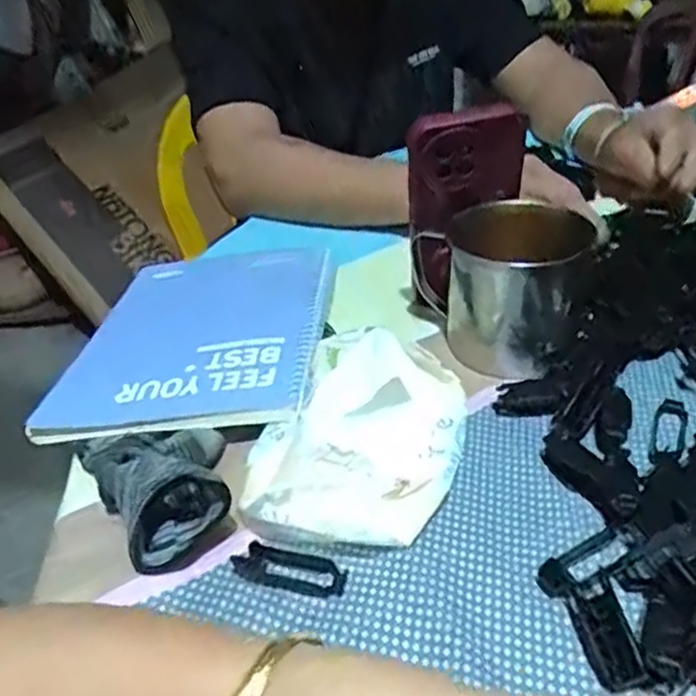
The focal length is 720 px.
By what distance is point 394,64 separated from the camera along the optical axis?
110.7cm

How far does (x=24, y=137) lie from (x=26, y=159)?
0.642 ft

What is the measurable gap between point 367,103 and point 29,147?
5.130 ft

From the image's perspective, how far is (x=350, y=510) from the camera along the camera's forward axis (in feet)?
1.182

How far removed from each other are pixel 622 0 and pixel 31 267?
207.5cm

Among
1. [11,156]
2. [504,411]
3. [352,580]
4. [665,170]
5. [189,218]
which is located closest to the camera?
[352,580]

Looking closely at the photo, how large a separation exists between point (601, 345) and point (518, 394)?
80mm

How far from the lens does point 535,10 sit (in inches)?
80.30

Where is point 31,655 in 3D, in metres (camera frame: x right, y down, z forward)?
(-0.112, 0.109, 0.257)

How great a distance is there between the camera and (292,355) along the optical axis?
1.558 feet

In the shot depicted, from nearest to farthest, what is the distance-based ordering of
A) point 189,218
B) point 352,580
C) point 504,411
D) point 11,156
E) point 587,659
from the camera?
1. point 587,659
2. point 352,580
3. point 504,411
4. point 189,218
5. point 11,156

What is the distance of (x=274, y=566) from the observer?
0.356 meters

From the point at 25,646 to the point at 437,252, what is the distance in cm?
35.9

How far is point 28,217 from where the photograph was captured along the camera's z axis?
8.541 ft

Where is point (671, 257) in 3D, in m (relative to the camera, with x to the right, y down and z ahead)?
(0.247, -0.069, 0.554)

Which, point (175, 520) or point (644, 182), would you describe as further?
point (644, 182)

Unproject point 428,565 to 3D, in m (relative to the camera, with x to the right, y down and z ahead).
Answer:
(0.039, 0.105, 0.351)

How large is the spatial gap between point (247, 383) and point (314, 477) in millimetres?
107

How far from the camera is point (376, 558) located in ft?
1.165

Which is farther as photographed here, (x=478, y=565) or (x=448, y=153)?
(x=448, y=153)

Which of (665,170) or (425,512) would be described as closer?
(425,512)

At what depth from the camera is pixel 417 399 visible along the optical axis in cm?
42.7

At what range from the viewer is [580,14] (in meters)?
2.123
